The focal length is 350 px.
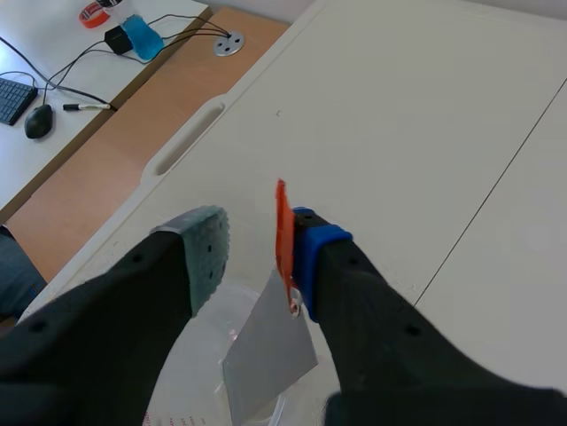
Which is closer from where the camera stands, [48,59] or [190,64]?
[190,64]

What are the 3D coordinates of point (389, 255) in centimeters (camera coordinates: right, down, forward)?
(7.6, 3.3, 26.1)

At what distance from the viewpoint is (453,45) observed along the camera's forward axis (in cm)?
32.8

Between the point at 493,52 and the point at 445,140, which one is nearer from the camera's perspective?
the point at 445,140

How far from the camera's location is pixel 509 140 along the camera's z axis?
0.273 meters

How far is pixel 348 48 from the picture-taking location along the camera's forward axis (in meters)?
0.363

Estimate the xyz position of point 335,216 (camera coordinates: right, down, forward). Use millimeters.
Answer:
(38, 5, 286)

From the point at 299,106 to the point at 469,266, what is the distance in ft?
0.694

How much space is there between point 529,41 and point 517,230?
18.5 centimetres

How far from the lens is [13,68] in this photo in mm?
972

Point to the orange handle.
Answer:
(282, 240)

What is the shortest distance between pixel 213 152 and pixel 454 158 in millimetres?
222

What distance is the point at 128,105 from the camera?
0.780 metres

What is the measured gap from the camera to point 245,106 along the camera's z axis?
1.198ft

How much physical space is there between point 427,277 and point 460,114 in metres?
0.147

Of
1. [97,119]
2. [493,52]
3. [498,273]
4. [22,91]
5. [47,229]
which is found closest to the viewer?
[498,273]

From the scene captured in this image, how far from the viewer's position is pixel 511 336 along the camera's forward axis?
218 millimetres

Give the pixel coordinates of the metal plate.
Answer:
[267, 356]

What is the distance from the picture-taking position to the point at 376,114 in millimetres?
319
